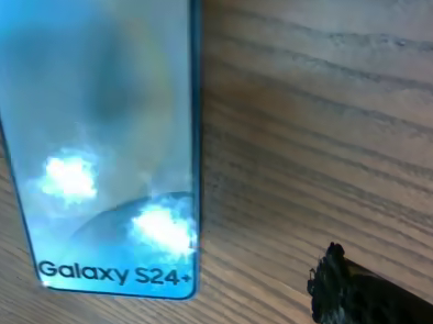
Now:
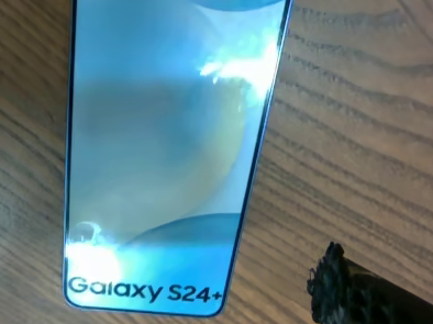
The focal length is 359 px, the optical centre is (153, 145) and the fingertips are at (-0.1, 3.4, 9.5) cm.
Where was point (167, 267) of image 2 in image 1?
[129, 250]
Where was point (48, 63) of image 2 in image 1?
out of view
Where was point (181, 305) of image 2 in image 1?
[152, 288]
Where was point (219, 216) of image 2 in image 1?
[173, 195]
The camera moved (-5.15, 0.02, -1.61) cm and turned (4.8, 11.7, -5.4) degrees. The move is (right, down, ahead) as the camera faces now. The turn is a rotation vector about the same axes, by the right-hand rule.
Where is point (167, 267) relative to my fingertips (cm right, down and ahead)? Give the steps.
Match in image 1: (129, 250)
Lens distortion: small
Without the rotation = (129, 250) rotated by (-4.8, -11.7, 5.4) degrees = (39, 282)
Parallax in x = 39 - 167 = -128 px
Pixels from centre = 39 - 153 = -114 px
Depth = (focal length · move right - pixels from centre · move ahead) / parallax = (359 · (-5.15) - (-114) · (-1.61)) / (-128) = (-1848.85 - 183.54) / (-128) = -2032.39 / (-128) = 15.9 cm
Right of the camera = (x - centre x) · depth / focal length = (167 - 153) · 15.9 / 359 = 0.6 cm
Down from the camera = (y - centre y) · depth / focal length = (267 - 145) · 15.9 / 359 = 5.4 cm
From the fingertips = (right, down, depth) - fingertips = (0.6, 5.4, 15.9) - (-0.1, 3.4, 9.5) = (0.7, 2.0, 6.4) cm
Would the fingertips close on that exact spot? no
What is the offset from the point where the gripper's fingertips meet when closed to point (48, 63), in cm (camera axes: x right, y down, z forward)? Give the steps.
Match in image 1: out of view, so can't triangulate
Depth by eye ≈ 13.5 cm
Right of the camera = (x - centre x) · depth / focal length = (48 - 153) · 13.5 / 359 = -3.9 cm
Down from the camera = (y - centre y) · depth / focal length = (63 - 145) · 13.5 / 359 = -3.1 cm
From the fingertips = (right, down, depth) - fingertips = (-3.9, -3.1, 13.5) - (-0.1, 3.4, 9.5) = (-3.8, -6.5, 4.0) cm
Would the fingertips close on that exact spot? no
